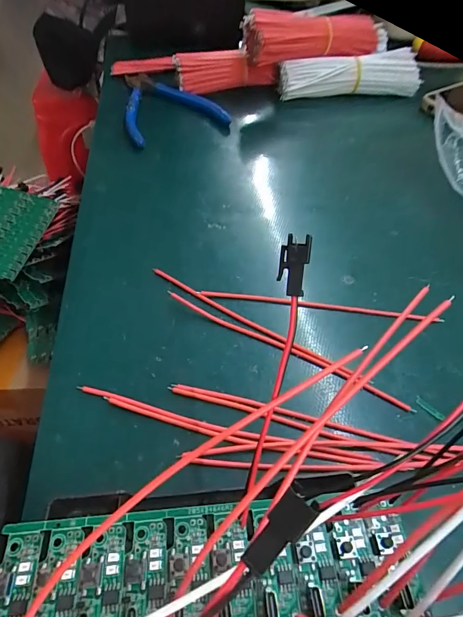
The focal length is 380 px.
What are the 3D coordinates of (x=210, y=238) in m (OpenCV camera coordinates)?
(-0.015, -0.050, 0.266)

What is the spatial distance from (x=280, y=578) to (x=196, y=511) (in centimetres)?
3.5

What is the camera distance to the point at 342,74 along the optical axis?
380mm

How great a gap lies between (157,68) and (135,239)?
273 mm

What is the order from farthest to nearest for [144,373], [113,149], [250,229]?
[113,149] → [250,229] → [144,373]

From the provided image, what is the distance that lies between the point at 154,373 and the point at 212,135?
0.253 m

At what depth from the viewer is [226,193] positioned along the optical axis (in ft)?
0.978

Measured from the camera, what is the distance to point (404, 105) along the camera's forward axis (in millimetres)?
415

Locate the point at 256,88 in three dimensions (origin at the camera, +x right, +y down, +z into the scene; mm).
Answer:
(28, -243, 415)

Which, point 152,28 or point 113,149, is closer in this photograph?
point 113,149

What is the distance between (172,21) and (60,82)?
0.902 metres

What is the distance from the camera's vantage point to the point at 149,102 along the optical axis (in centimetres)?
40.1

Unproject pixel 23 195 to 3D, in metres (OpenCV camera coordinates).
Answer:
(-0.298, -0.162, 0.536)

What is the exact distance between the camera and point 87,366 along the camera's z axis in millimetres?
200

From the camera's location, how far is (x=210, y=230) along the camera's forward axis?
0.270 m

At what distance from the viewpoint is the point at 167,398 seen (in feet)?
0.615

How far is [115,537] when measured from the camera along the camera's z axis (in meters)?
0.130

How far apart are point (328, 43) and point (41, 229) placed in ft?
1.343

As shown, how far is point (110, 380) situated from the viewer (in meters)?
0.195

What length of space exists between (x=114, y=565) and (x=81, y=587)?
1.1cm

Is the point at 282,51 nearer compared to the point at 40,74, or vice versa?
the point at 282,51

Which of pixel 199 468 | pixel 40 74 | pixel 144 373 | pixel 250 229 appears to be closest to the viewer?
pixel 199 468

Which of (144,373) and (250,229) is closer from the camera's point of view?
(144,373)
